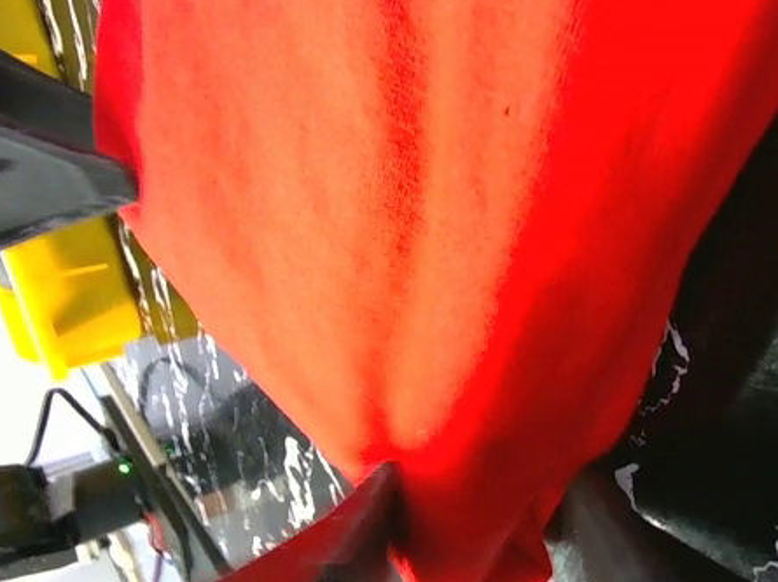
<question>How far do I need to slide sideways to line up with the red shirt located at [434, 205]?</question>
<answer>left 8 millimeters</answer>
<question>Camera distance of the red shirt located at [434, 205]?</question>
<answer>121 millimeters</answer>
